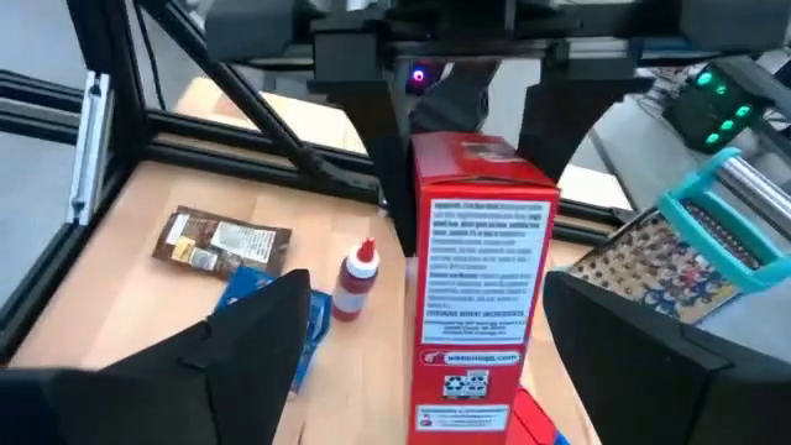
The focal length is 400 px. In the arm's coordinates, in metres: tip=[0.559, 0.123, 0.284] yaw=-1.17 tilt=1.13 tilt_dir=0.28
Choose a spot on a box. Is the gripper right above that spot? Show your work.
Box: pixel (487, 197)
Going straight down, the gripper lands: below the picture
Offset right in the picture ≈ 0.016 m
Offset up in the picture ≈ 0.029 m
Picture right, in the arm's axes = (cos(yaw), sin(yaw)) = (cos(-1.17), sin(-1.17)) = (0.390, -0.921)
Picture up, in the arm's axes = (-sin(yaw), cos(yaw)) = (0.921, 0.390)
Move = offset right × picture right + offset up × picture up = 0.016 × (0.390, -0.921) + 0.029 × (0.921, 0.390) = (0.033, -0.003) m
Target = tip + move = (0.559, 0.123) + (0.033, -0.003) = (0.592, 0.120) m
Length of the move = √(0.033² + (-0.003)²) = 0.033 m
Lined up (within 0.02 m)? 0.033 ≥ 0.02, so no
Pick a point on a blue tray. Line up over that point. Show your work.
Blue tray: pixel (249, 279)
Going straight down, the gripper lands: below the picture
Offset right in the picture ≈ -0.074 m
Offset up in the picture ≈ 0.102 m
Picture right, in the arm's axes = (cos(yaw), sin(yaw)) = (cos(-1.17), sin(-1.17)) = (0.390, -0.921)
Picture up, in the arm's axes = (-sin(yaw), cos(yaw)) = (0.921, 0.390)
Move = offset right × picture right + offset up × picture up = -0.074 × (0.390, -0.921) + 0.102 × (0.921, 0.390) = (0.065, 0.108) m
Target = tip + move = (0.559, 0.123) + (0.065, 0.108) = (0.624, 0.231) m
Length of the move = √(0.065² + 0.108²) = 0.126 m
Lined up before moving (within 0.02 m)? 0.126 ≥ 0.02, so no
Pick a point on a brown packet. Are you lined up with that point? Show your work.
Brown packet: pixel (207, 241)
Going straight down, the gripper lands: below the picture
Offset right in the picture ≈ -0.141 m
Offset up in the picture ≈ 0.204 m
Picture right, in the arm's axes = (cos(yaw), sin(yaw)) = (cos(-1.17), sin(-1.17)) = (0.390, -0.921)
Picture up, in the arm's axes = (-sin(yaw), cos(yaw)) = (0.921, 0.390)
Move = offset right × picture right + offset up × picture up = -0.141 × (0.390, -0.921) + 0.204 × (0.921, 0.390) = (0.133, 0.209) m
Target = tip + move = (0.559, 0.123) + (0.133, 0.209) = (0.692, 0.332) m
Length of the move = √(0.133² + 0.209²) = 0.248 m
Lined up (within 0.02 m)? 0.248 ≥ 0.02, so no
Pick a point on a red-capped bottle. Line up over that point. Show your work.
Red-capped bottle: pixel (359, 272)
Going straight down, the gripper lands: below the picture
Offset right in the picture ≈ 0.009 m
Offset up in the picture ≈ 0.149 m
Picture right, in the arm's axes = (cos(yaw), sin(yaw)) = (cos(-1.17), sin(-1.17)) = (0.390, -0.921)
Picture up, in the arm's axes = (-sin(yaw), cos(yaw)) = (0.921, 0.390)
Move = offset right × picture right + offset up × picture up = 0.009 × (0.390, -0.921) + 0.149 × (0.921, 0.390) = (0.141, 0.050) m
Target = tip + move = (0.559, 0.123) + (0.141, 0.050) = (0.700, 0.173) m
Length of the move = √(0.141² + 0.050²) = 0.150 m
Lined up before moving (within 0.02 m)? 0.150 ≥ 0.02, so no
